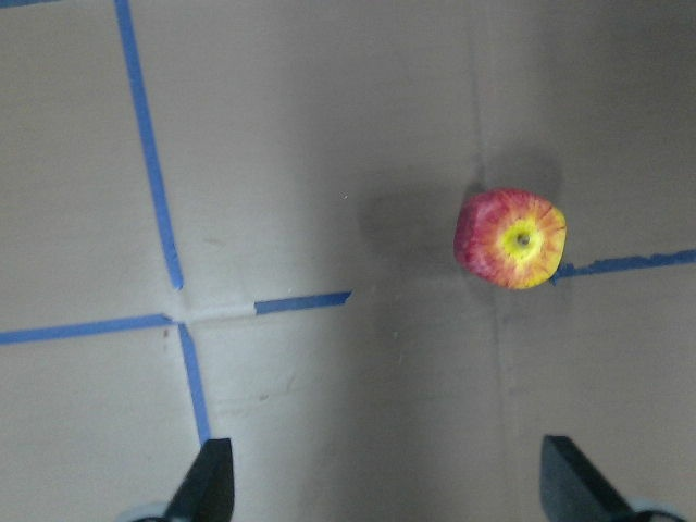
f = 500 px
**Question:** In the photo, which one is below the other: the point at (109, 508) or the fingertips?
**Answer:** In the photo, the point at (109, 508) is below the fingertips.

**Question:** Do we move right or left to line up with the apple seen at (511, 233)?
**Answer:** From what I can see, right.

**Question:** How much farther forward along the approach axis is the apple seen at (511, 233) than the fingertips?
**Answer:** Close to 6.2 in.

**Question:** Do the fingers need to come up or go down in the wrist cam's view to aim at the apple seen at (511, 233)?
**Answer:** Up, in its own frame.

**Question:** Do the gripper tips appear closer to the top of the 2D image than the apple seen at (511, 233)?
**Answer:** No.

